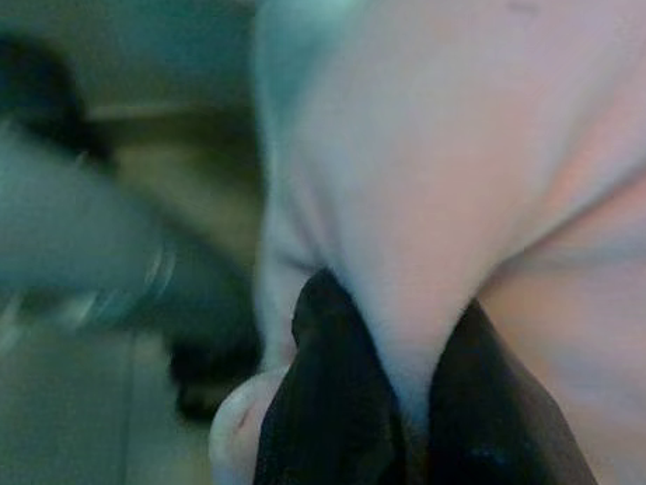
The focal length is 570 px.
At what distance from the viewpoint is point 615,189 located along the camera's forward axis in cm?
9.0

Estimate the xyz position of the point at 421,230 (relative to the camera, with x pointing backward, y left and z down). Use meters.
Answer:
(-0.075, -0.013, -0.001)

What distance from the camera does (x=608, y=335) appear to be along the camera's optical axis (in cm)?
9.0

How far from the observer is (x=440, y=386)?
2.54 inches

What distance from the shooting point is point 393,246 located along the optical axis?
0.244ft

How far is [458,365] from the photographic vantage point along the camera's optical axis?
65 mm

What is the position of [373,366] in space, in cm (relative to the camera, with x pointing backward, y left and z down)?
(-6.5, -0.6, 1.4)

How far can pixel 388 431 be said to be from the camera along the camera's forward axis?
0.199 ft

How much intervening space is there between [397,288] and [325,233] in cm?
1.8

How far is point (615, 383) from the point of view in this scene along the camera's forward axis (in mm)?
89

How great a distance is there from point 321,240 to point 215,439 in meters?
0.04

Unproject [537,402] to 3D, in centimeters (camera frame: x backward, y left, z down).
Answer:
(-6.3, -2.4, 1.8)

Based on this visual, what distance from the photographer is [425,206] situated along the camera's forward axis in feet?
0.25

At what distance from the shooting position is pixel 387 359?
0.07 meters

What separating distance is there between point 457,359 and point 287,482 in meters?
0.02
